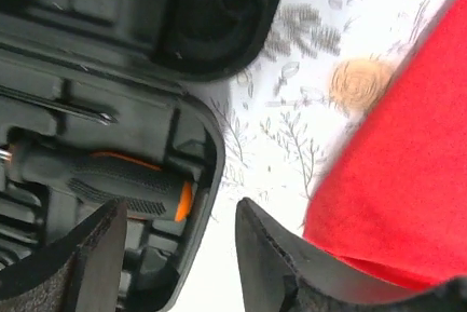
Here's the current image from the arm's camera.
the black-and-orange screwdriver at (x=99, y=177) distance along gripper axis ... 48 millimeters.
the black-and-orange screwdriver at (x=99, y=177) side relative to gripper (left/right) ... Left.
